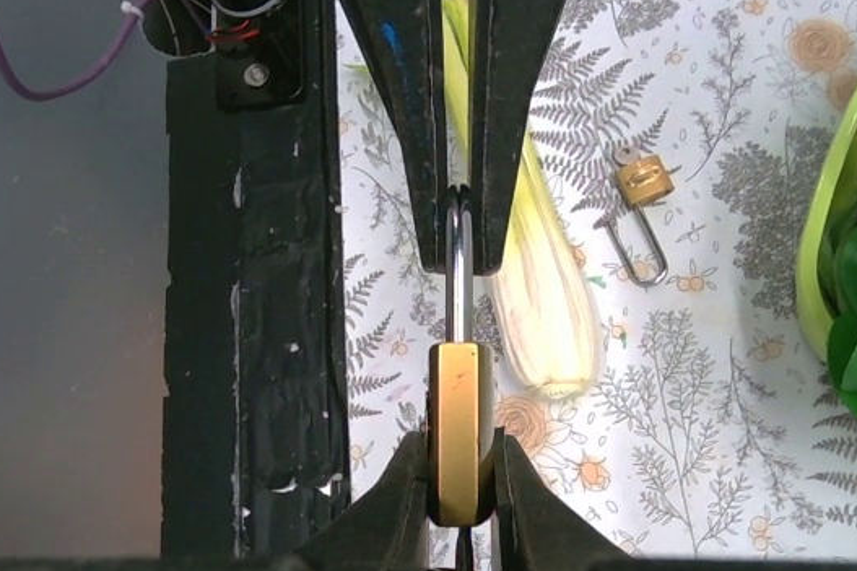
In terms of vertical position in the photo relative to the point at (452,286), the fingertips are further down.
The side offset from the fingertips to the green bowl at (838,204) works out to 0.190 m to the right.
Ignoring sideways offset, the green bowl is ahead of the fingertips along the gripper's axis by 0.195 m.
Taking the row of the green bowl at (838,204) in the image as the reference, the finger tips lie below it.
